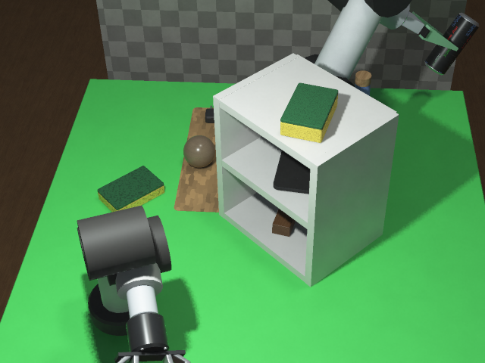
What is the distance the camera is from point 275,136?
1.346m

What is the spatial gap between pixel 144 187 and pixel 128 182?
37 millimetres

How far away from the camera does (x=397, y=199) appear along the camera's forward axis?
5.404 ft

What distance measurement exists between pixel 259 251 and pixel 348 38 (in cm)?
45.6

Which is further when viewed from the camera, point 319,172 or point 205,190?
point 205,190

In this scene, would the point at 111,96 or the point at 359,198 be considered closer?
the point at 359,198

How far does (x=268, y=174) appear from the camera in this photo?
1.482 metres

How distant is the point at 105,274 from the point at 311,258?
403mm

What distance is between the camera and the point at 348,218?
1.448m

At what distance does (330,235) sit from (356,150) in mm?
172

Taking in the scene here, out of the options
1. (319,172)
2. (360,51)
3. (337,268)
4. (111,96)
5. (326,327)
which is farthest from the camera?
(111,96)

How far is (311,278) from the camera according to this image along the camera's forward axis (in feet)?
4.818

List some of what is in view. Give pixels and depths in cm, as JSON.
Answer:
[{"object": "sponge", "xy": [131, 190], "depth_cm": 164.2}]

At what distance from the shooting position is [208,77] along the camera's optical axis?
2172mm

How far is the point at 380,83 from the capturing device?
214.2 cm

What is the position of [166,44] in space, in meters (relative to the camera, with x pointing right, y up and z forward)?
(-0.194, 0.349, 2.114)

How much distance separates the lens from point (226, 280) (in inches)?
58.96

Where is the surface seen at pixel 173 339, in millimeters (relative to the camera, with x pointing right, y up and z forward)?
(-116, -268, 1404)
